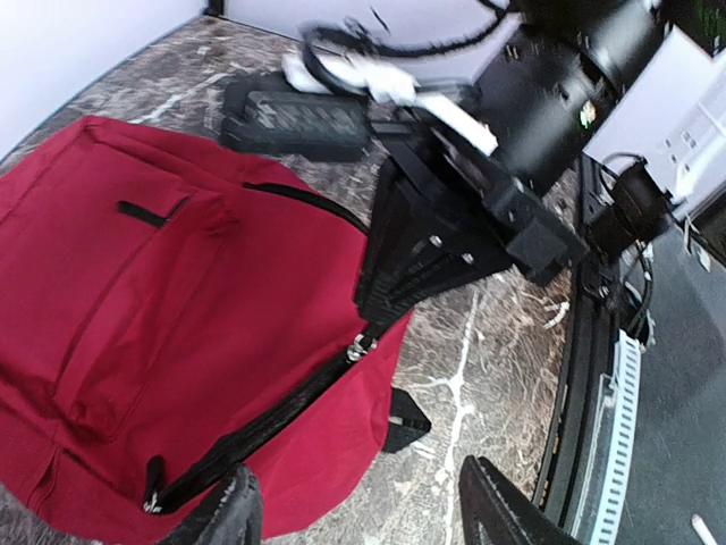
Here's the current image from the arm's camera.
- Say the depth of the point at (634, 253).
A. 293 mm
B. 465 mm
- B.
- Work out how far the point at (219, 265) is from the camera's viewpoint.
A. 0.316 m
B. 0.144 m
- A.
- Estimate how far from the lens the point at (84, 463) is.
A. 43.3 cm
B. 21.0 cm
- B.
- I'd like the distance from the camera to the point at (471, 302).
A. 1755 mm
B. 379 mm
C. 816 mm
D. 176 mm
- B.
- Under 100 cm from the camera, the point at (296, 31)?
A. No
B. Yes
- B.
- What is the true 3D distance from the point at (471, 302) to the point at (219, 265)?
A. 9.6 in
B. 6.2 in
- A.
